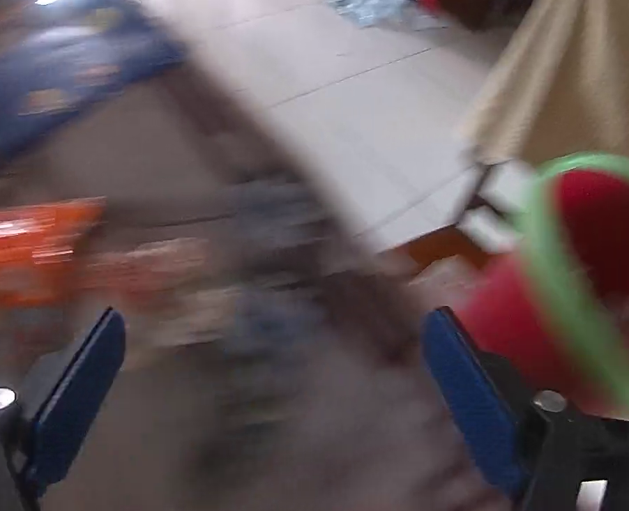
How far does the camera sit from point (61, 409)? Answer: 72 mm
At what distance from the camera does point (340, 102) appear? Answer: 1494 mm
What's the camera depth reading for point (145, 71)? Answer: 363 mm
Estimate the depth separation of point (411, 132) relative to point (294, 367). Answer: 1212 mm
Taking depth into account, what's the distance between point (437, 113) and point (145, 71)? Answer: 1386 mm
